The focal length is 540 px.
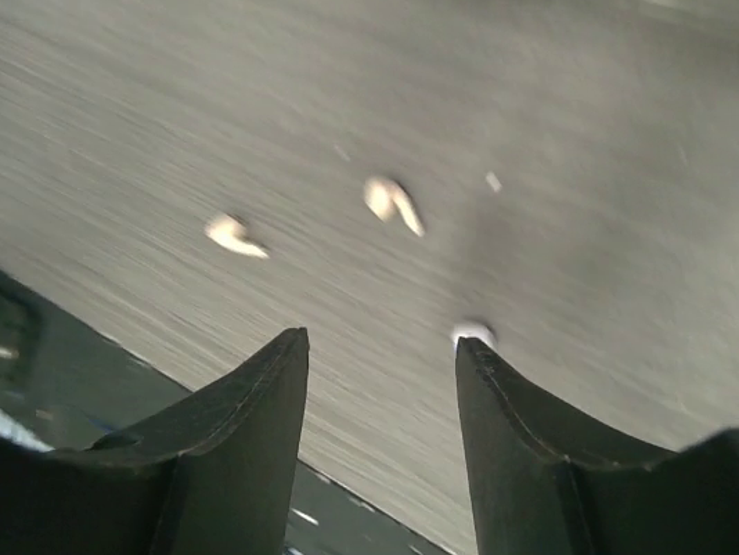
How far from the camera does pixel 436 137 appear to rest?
0.868ft

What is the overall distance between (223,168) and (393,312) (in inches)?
5.00

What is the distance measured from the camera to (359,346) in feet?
0.964

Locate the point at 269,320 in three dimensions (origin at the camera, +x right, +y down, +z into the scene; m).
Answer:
(-0.057, 0.025, 0.313)

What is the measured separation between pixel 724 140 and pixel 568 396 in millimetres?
132

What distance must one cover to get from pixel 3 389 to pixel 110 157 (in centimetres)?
19.6

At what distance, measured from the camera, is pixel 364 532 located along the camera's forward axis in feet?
1.005

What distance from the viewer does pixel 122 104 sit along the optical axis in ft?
1.084

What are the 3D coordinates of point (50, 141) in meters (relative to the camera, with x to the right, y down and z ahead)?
(-0.205, -0.087, 0.355)

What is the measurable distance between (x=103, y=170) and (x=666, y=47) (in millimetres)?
316

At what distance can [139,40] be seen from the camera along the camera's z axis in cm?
32.0

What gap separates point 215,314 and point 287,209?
0.262 ft

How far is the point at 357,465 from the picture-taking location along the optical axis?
30.4 centimetres

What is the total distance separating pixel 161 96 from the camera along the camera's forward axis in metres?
0.320

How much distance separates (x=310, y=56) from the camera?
0.283 m

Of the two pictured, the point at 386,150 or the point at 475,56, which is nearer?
the point at 475,56

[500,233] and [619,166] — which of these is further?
[500,233]

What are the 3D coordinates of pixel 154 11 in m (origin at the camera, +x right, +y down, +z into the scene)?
(-0.123, -0.152, 0.314)

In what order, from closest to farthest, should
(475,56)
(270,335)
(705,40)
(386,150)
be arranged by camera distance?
(705,40) < (475,56) < (386,150) < (270,335)

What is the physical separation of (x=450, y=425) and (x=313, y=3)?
22.9 cm

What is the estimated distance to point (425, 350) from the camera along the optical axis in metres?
0.281

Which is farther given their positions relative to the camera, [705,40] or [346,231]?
[346,231]

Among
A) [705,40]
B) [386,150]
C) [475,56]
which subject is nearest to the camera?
[705,40]
